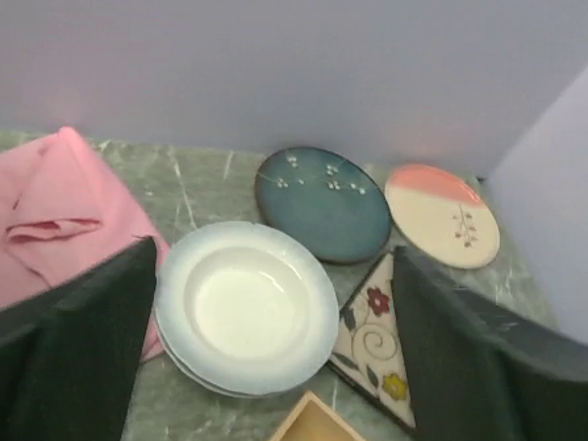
which is deeper the surface at (404,42) or the surface at (286,383)
Answer in a sentence. -> In terms of distance to the camera, between the surface at (404,42) and the surface at (286,383) the larger belongs to the surface at (404,42).
What is the depth value of the surface at (53,77)? Answer in a sentence. -> Relative to the camera, the surface at (53,77) sits at a depth of 0.620 meters.
hey which is further back, the surface at (32,244) or the surface at (330,117)
Answer in a sentence. -> Between the surface at (32,244) and the surface at (330,117), the one lying at greater depth is the surface at (330,117).
Which of the surface at (145,25) and the surface at (94,395) is the camera farther from? Answer in a sentence. -> Ranking the surface at (145,25) and the surface at (94,395) by depth, the farther comes out as the surface at (145,25).
